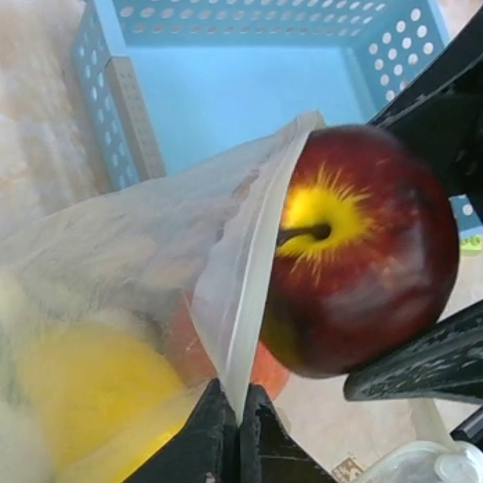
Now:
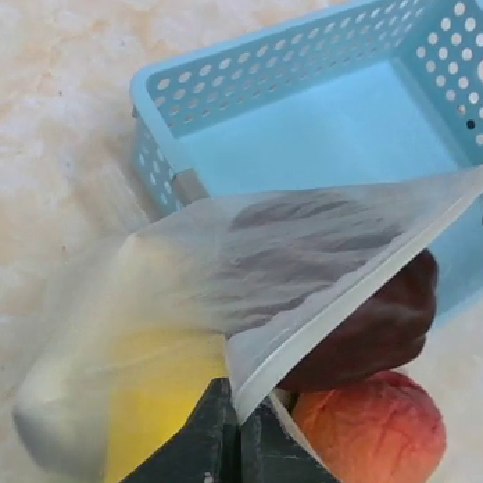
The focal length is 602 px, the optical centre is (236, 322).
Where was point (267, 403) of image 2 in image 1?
on the gripper
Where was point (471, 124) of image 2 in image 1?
hidden
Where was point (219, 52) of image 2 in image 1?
out of view
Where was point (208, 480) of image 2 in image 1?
on the gripper
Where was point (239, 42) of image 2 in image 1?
out of view
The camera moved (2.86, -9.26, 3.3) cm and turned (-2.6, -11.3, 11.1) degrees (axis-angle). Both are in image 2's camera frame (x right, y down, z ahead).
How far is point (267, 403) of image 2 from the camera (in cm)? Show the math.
Match in image 1: it moves with the camera, so can't triangulate
Depth ≈ 12.7 cm
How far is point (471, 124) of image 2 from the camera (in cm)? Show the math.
Match in image 1: hidden, so can't triangulate
Depth ≈ 49.7 cm
